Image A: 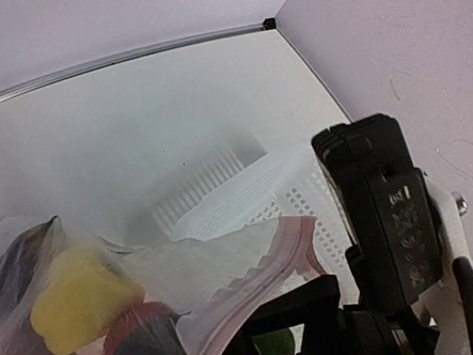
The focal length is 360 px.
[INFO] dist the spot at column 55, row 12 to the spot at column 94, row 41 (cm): 10.1
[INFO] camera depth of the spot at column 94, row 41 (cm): 49.5
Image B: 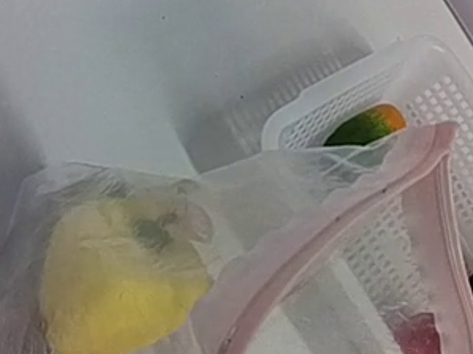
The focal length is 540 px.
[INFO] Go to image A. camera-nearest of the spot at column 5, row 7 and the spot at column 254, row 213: spot at column 5, row 7
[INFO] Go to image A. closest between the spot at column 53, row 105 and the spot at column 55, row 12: spot at column 55, row 12
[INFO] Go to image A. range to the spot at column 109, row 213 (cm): 42.8
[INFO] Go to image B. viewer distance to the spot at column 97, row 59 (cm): 48.1
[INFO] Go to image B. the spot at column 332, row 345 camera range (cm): 45.6
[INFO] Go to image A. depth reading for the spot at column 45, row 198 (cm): 39.8
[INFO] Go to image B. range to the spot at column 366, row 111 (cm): 51.7
